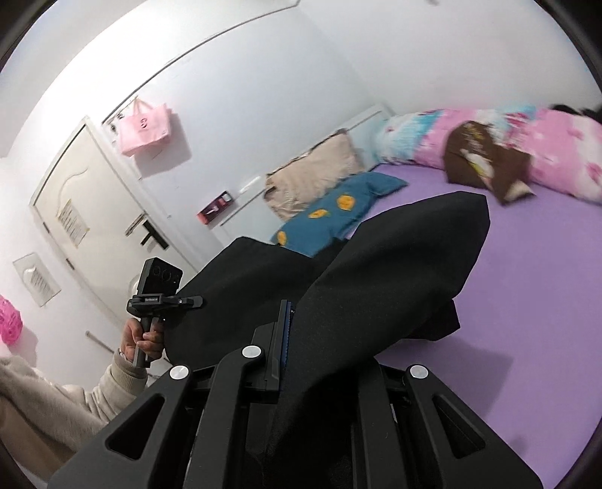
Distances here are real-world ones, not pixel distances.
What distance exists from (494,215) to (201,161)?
1.506 metres

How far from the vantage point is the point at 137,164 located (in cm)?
116.1

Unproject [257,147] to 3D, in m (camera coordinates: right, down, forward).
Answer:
(-0.249, -0.659, 1.348)

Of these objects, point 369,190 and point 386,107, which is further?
point 386,107

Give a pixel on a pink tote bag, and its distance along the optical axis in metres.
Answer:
(145,128), 1.007 metres

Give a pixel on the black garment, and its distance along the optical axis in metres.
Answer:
(376, 271), 0.120 metres

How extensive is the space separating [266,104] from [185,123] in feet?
1.753

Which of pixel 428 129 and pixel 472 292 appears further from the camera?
pixel 428 129

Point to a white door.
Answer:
(86, 211)

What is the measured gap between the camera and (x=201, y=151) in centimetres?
126.1

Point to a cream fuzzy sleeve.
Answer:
[75,395]

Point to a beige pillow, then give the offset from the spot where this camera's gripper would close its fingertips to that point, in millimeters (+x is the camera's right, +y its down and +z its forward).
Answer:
[312, 169], offset (86, -516, 1160)

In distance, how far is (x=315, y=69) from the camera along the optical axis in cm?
127.6

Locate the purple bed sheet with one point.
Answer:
(527, 301)

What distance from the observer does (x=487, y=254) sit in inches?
19.26

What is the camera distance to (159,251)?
136.4 cm

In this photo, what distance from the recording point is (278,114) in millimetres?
1320

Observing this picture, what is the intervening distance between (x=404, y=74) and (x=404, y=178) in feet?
2.458

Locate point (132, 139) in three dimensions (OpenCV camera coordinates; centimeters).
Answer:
(-96.6, -66.1, 99.0)

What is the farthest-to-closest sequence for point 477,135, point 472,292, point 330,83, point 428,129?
point 330,83 → point 428,129 → point 477,135 → point 472,292

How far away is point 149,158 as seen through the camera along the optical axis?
46.26 inches

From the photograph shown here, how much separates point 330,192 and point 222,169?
68.0 cm

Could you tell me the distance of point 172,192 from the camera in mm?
1284
